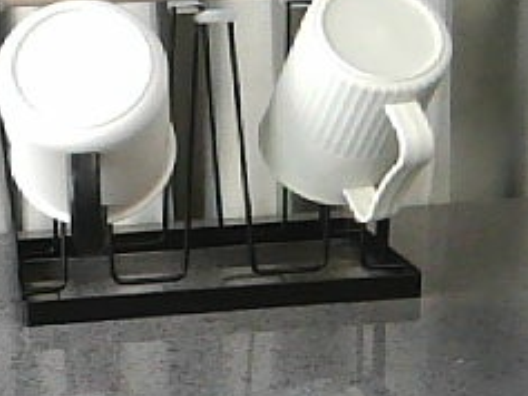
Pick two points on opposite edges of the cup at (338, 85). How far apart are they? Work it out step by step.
True span ≈ 8.2 cm
Endpoints: (284, 62), (429, 125)
Span in pixels = √((429 − 284)² + (125 − 62)²) = 158 px
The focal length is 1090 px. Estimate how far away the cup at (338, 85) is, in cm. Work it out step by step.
Distance = focal length × true span ÷ span in pixels = 1090 × 8.2 ÷ 158 = 56.6 cm
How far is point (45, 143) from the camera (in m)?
0.53
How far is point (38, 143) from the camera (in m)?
0.53
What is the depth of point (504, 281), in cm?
63.4
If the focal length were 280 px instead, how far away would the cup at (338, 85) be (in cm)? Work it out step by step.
Distance = focal length × true span ÷ span in pixels = 280 × 8.2 ÷ 158 = 14.5 cm
